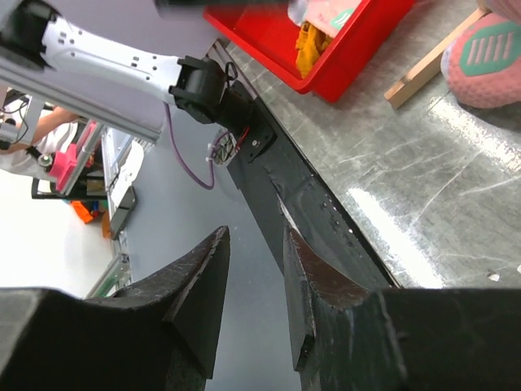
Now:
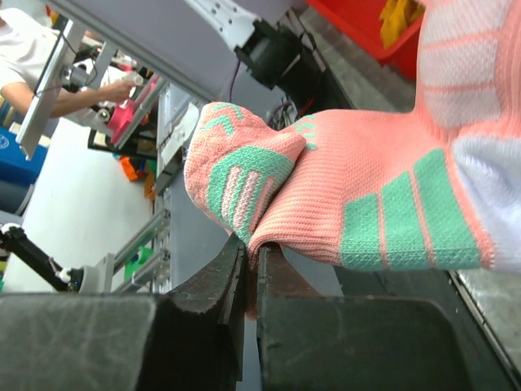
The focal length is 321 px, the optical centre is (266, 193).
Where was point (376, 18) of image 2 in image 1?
[292, 48]
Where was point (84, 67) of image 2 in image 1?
[12, 121]
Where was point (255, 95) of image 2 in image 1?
[195, 128]
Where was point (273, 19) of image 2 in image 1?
[202, 53]
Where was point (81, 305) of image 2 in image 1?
on the gripper
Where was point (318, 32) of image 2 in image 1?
[245, 62]
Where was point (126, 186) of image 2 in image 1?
[82, 229]
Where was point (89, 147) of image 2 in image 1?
[33, 197]
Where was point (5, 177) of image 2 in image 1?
out of view
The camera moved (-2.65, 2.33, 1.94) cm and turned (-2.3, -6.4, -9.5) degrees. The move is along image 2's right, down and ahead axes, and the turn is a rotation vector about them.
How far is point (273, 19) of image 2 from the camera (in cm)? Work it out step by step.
Same point in image 1: (202, 53)
Lens distortion: small
Corrected for the turn = (202, 53) rotated by (2.3, 6.4, 9.5) degrees = (263, 33)
Disparity in y = 33 − 19 = 14 px
Pixels from centre = 33 − 193 = -160 px
Depth = (focal length × move down − pixels from centre × move ahead) / disparity = (321 × 2.33 − (-160) × 1.94) / 14 = (747.93 − (-310.4)) / 14 = 1058.33 / 14 = 75.6 cm
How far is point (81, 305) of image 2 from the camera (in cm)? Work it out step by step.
Same point in image 1: it moves with the camera, so can't triangulate
Depth ≈ 3.3 cm
